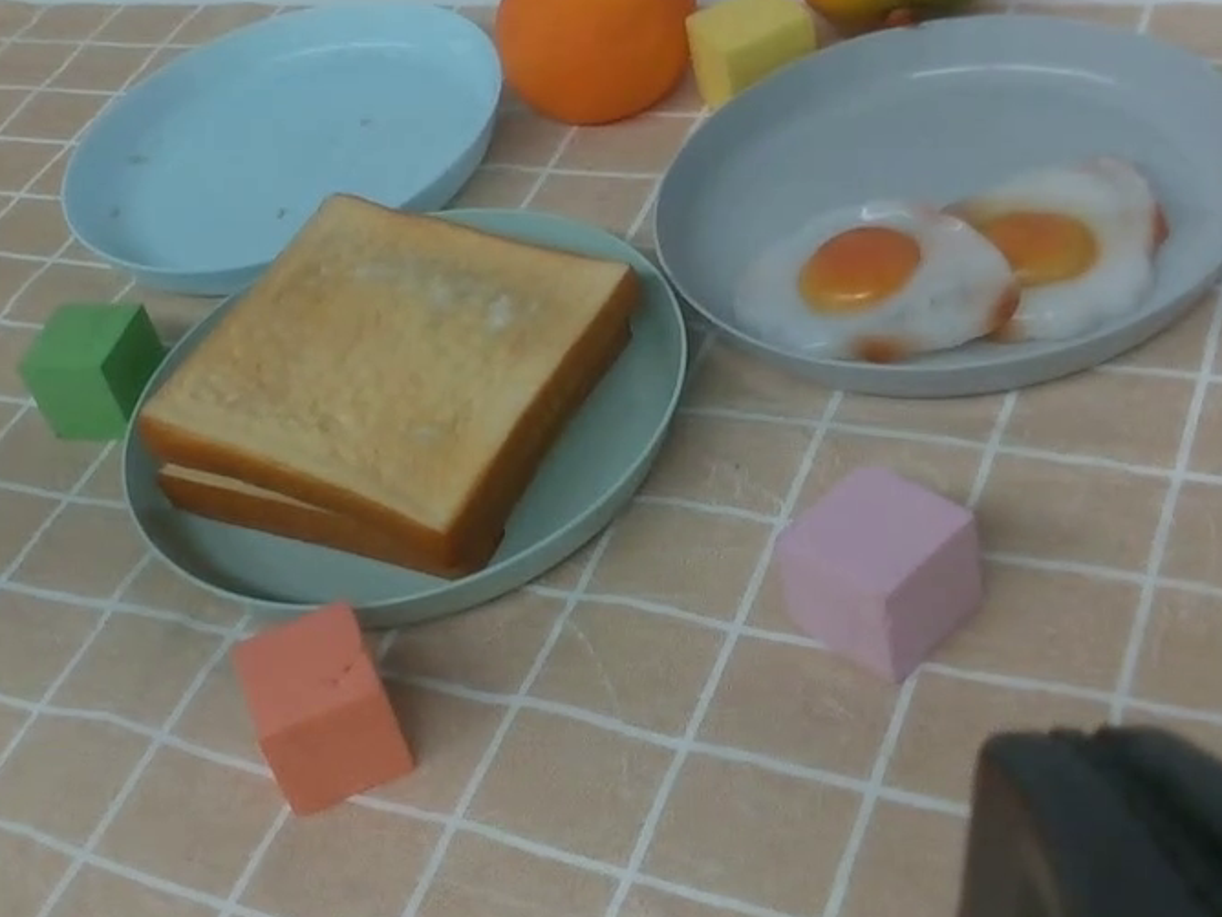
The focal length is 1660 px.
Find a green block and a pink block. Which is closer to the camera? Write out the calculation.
Green block: pixel (92, 356), depth ~ 56.3 cm
Pink block: pixel (880, 560), depth ~ 40.5 cm
Compare the depths: 40.5 < 56.3
Answer: pink block
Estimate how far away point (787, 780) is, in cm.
40.8
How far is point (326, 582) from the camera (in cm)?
49.8
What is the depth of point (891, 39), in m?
0.593
